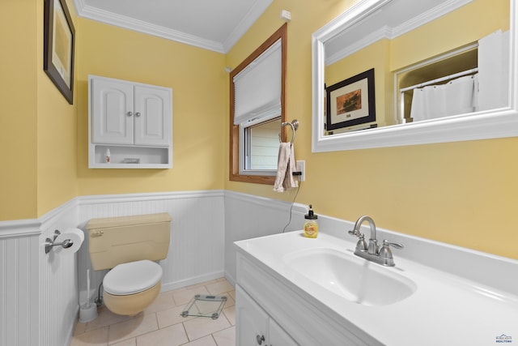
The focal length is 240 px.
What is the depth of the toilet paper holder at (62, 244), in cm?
128.3
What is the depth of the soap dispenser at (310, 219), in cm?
123.1
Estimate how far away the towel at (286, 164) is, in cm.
150.8
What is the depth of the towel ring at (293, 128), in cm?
155.3
